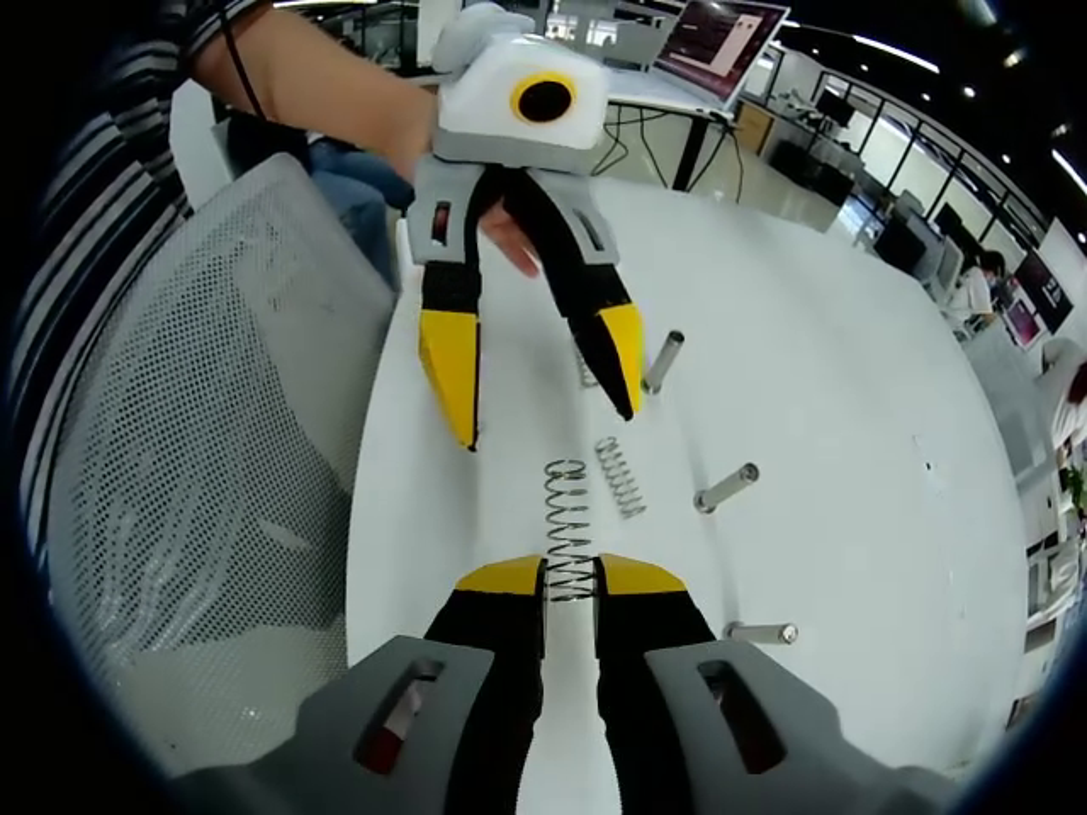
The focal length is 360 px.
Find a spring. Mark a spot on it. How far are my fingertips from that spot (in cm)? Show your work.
Where the fingertips would meet: at (568, 564), depth ≈ 12.5 cm
Spring: at (613, 462), depth ≈ 22.9 cm
Forward = object depth − fingertip depth = 22.9 − 12.5 = 10.4 cm
Right of the fingertips ≈ 3.3 cm
Down from the fingertips ≈ -2.2 cm
Straight-line distance = √(forward² + right² + down²) = √(10.4² + 3.3² + (-2.2)²) = 11.1 cm
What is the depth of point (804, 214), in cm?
267.7
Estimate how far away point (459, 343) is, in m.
0.122
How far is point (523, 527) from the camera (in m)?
0.201
